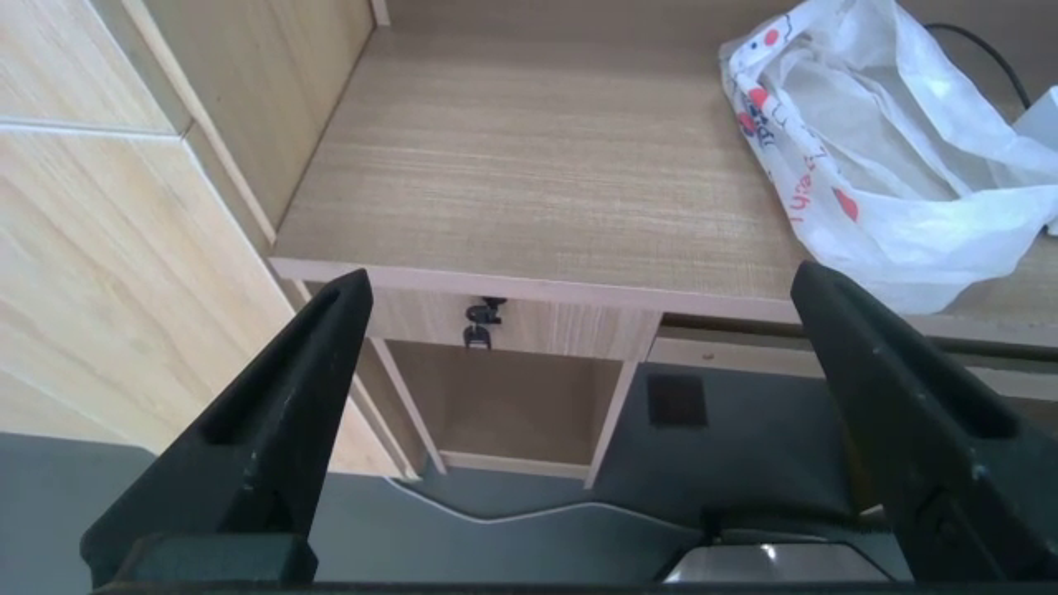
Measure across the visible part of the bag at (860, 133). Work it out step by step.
Real size ≈ 28.8 cm
Edges: (753, 33), (1009, 273)
Size in pixels = √((1009 − 753)² + (273 − 33)²) = 351 px
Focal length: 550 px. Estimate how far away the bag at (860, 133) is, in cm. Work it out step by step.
Distance = focal length × real size / size in pixels = 550 × 28.8 / 351 = 45.1 cm
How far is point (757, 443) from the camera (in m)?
1.07
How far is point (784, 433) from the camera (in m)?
1.08
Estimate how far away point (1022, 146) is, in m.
0.43
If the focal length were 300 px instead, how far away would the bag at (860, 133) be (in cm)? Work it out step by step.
Distance = focal length × real size / size in pixels = 300 × 28.8 / 351 = 24.6 cm
